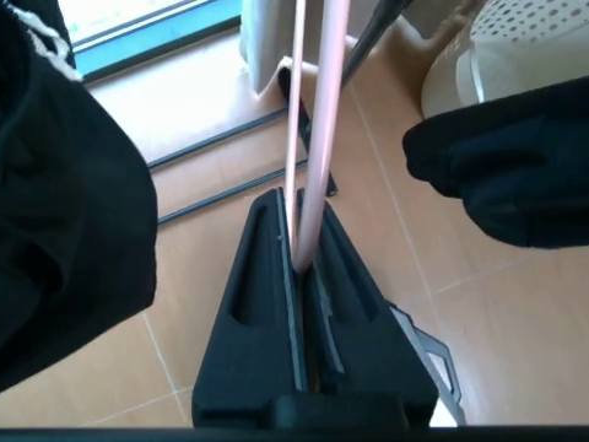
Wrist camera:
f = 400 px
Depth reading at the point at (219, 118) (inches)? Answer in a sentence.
It's roughly 47.0 inches from the lens.
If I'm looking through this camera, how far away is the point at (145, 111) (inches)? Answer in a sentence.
It's 46.1 inches away.
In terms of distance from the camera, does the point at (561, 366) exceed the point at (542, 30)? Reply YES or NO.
YES.
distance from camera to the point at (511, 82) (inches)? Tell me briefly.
About 49.6 inches from the camera.
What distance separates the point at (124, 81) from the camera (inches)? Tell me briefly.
Depth: 45.7 inches.
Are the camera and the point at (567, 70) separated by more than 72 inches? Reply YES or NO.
NO.
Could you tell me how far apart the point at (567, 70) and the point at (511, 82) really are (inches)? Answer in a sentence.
It comes to 5.5 inches.
